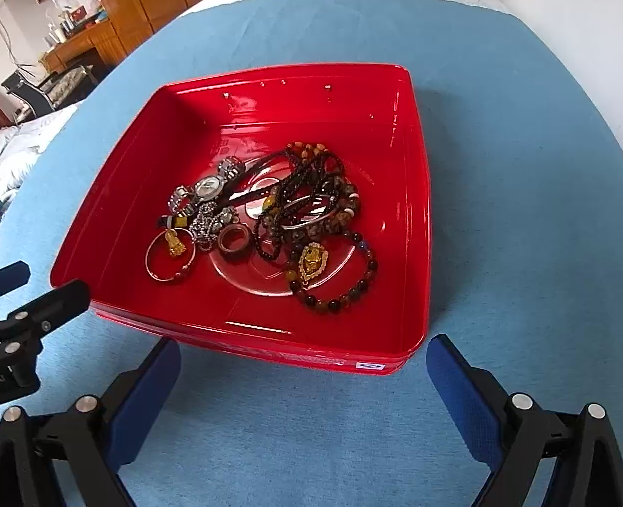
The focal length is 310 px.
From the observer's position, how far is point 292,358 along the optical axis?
0.163 meters

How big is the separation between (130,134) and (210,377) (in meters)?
0.224

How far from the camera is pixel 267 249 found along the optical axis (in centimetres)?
22.1

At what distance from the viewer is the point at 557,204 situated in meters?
0.220

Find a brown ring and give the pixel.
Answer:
(233,240)

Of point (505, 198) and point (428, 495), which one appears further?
point (505, 198)

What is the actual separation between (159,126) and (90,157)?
0.175 m

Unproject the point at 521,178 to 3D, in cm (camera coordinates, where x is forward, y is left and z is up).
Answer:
(23.6, -19.9, 7.0)

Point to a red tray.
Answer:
[418, 189]

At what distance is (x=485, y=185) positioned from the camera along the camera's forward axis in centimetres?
23.6

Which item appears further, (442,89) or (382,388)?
(442,89)

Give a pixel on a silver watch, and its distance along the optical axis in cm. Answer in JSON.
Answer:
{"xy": [205, 189], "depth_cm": 24.8}

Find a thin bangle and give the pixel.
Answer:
(170,256)

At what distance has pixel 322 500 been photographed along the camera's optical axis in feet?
0.464

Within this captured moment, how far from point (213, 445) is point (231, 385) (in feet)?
0.145

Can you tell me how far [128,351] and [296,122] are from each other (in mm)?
261

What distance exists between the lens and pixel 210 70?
39.4 centimetres

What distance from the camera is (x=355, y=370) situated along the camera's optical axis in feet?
0.564

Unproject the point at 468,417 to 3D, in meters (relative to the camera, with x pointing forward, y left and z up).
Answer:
(0.074, -0.047, -0.049)

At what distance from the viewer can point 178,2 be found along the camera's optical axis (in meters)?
1.479

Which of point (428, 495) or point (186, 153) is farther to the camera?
point (186, 153)
